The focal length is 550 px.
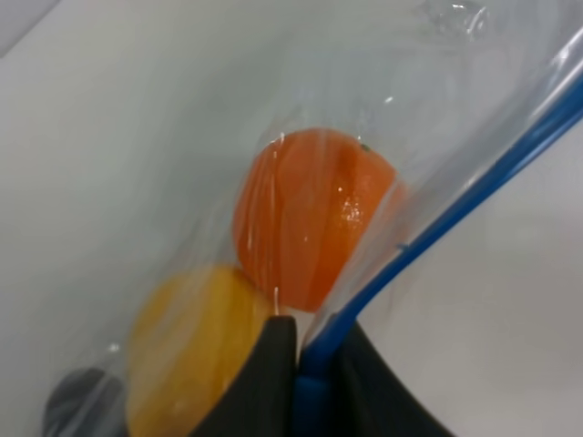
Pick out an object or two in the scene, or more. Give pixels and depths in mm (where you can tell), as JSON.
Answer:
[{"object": "yellow pear", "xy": [187, 350]}, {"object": "dark eggplant", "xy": [77, 408], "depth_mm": 267}, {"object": "strip", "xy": [428, 230]}, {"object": "orange", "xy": [310, 214]}]

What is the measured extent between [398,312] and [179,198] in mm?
134

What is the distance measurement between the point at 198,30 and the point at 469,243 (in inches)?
8.55

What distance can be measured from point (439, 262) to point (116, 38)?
0.259 metres

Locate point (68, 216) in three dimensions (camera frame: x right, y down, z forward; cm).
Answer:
(-12.7, 0.1, 32.0)

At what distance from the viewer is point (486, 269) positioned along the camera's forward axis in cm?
25.0

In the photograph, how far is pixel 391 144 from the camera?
28.7cm

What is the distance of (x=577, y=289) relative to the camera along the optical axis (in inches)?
9.38

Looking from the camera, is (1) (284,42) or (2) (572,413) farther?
(1) (284,42)

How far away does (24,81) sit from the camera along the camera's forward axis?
377mm

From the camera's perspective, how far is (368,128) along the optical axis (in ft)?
0.964

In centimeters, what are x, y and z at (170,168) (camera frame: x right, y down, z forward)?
(-6.8, -2.6, 31.6)

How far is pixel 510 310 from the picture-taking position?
240 millimetres

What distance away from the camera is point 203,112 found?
0.328m

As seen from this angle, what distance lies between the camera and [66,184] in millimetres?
330

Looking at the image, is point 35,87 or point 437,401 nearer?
point 437,401

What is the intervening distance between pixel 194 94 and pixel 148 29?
6.9cm
